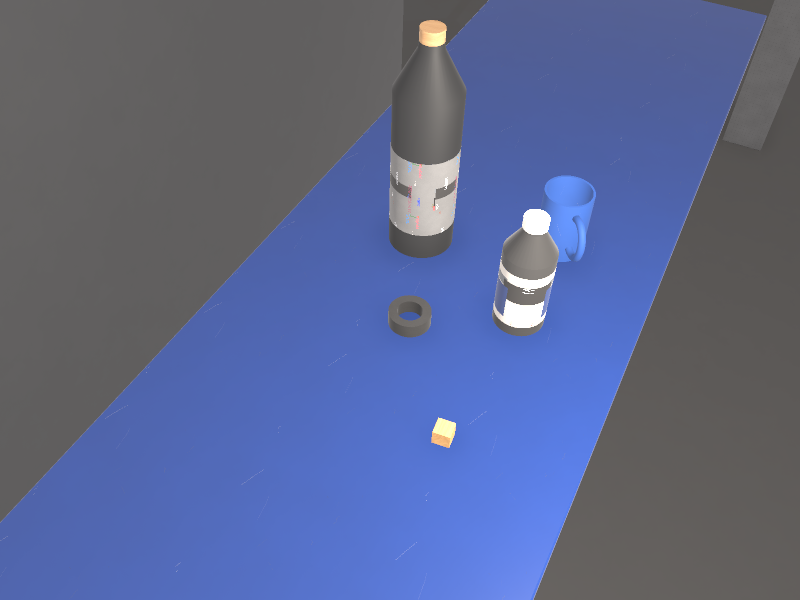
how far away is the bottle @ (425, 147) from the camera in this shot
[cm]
97.1 centimetres
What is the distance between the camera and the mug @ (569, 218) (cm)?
104.8 centimetres
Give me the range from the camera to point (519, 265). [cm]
92.9 centimetres
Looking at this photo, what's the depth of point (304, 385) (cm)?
94.7 centimetres
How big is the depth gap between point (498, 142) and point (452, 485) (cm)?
42.8 centimetres
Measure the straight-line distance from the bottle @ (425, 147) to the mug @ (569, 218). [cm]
21.6 centimetres
